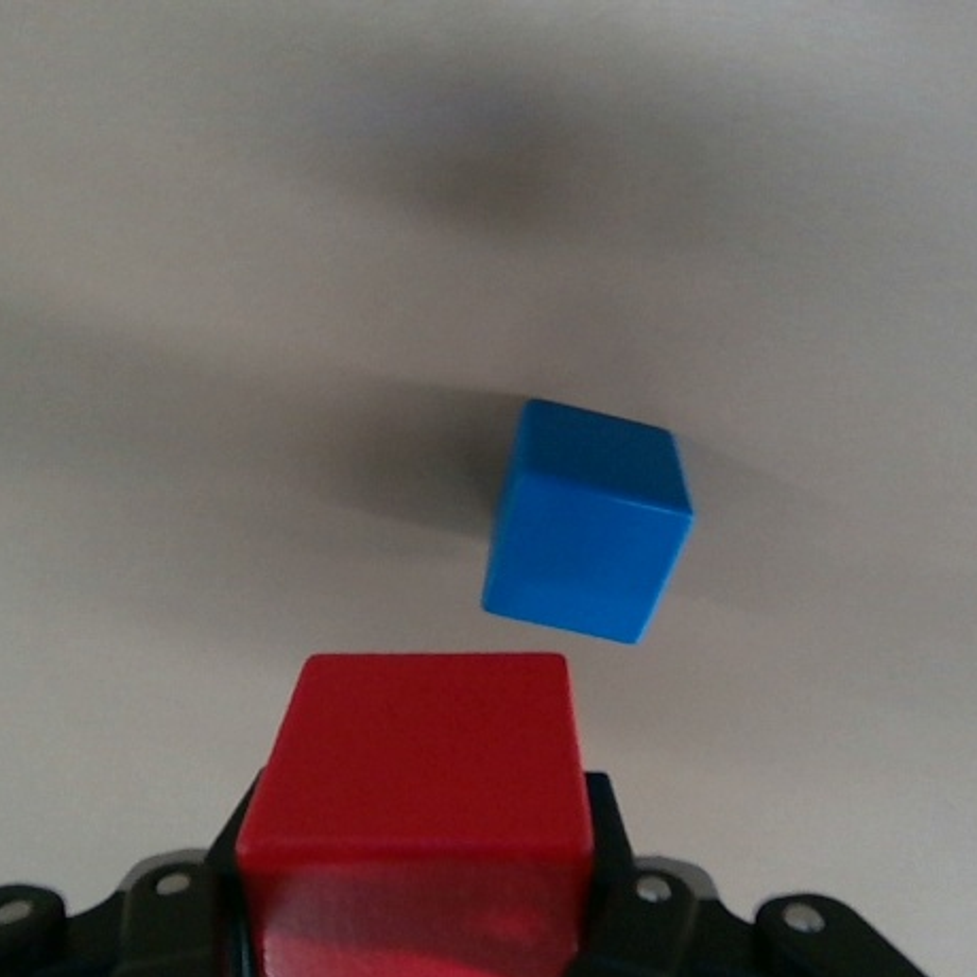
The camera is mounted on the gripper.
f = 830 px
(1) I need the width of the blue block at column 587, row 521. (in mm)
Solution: 52 mm
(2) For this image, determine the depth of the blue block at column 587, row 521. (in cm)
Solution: 22.6 cm
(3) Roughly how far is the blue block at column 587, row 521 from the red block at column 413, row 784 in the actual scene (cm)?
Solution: 11.0 cm
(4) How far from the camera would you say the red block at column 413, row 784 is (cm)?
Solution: 13.1 cm
